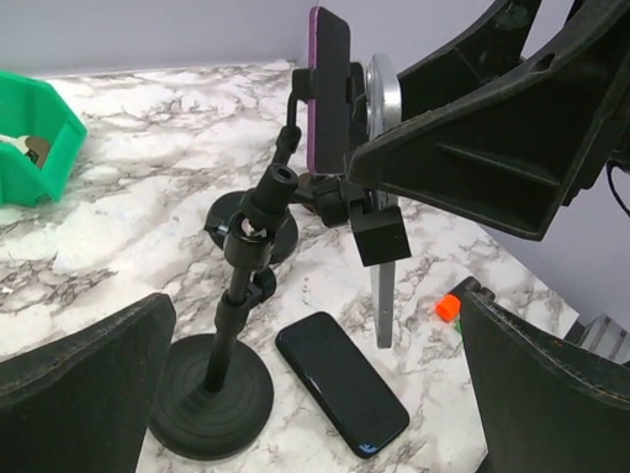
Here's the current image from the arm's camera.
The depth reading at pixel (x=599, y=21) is 146 mm.
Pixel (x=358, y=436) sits 444 mm from the camera.
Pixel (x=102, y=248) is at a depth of 501 mm.
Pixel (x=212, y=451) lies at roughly 390 mm from the camera.
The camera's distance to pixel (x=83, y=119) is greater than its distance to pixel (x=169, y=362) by 200 mm.
